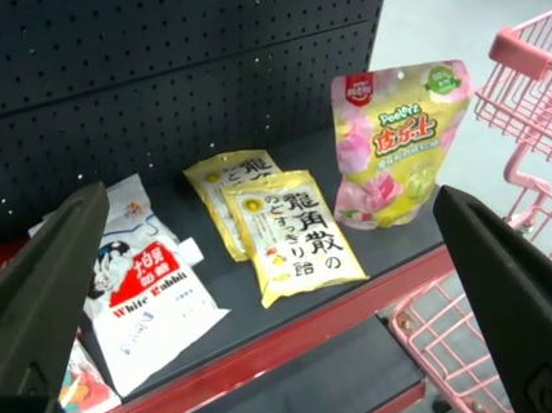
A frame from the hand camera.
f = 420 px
The camera is separated from point (212, 84) by 57.5 cm.
Point (307, 337) is at a depth of 50.5 cm.
Measured from the camera, point (499, 306) is 10.2 cm away.
Of point (208, 391) and point (334, 173), the camera is farther from point (334, 173).
